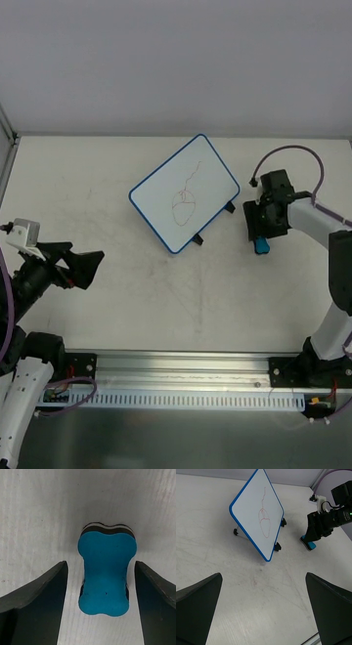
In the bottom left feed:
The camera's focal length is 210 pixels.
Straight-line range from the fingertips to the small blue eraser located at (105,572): 0.2 inches.
